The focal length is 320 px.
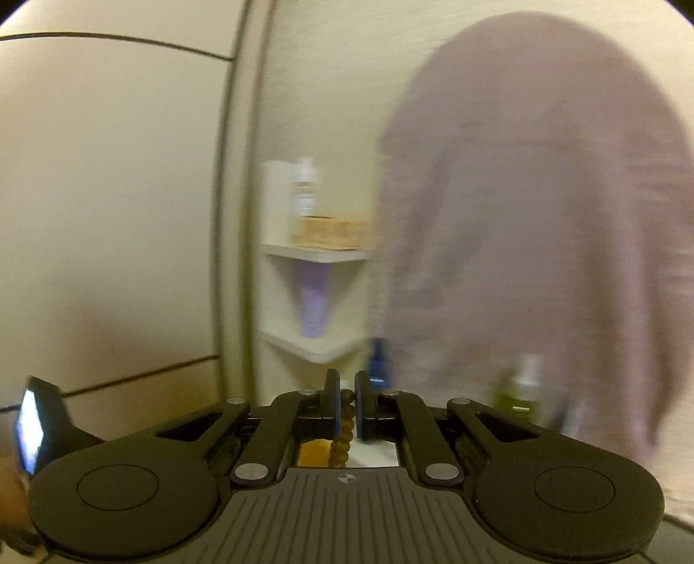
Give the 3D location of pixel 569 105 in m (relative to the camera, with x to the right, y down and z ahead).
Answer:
(0.230, -0.195, 0.223)

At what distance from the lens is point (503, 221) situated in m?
0.298

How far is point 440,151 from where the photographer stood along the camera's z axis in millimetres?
329

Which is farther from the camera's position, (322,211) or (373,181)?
(322,211)

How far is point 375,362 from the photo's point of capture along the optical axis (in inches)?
15.35

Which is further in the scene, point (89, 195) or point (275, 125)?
point (275, 125)

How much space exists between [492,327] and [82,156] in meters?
0.637

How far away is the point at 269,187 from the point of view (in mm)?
416

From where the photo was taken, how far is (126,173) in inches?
16.82

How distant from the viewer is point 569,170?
242mm

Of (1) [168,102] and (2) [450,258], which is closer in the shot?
(2) [450,258]

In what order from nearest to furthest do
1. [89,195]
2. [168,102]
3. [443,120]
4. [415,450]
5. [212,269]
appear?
[415,450], [443,120], [89,195], [168,102], [212,269]

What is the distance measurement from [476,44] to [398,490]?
0.427 metres

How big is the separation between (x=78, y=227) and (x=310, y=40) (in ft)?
1.706

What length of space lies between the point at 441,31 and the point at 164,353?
0.705 meters

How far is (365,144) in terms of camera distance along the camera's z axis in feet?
1.378

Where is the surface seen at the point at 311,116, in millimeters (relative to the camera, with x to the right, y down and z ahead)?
(-51, -301, 477)

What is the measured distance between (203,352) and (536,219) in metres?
0.614

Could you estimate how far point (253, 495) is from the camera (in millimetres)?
49

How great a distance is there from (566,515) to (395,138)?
40.4 centimetres

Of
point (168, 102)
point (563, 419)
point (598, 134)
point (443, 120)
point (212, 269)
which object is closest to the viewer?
point (598, 134)

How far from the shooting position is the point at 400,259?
0.388m

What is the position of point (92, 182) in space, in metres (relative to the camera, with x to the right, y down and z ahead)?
(-0.404, -0.187, 0.385)
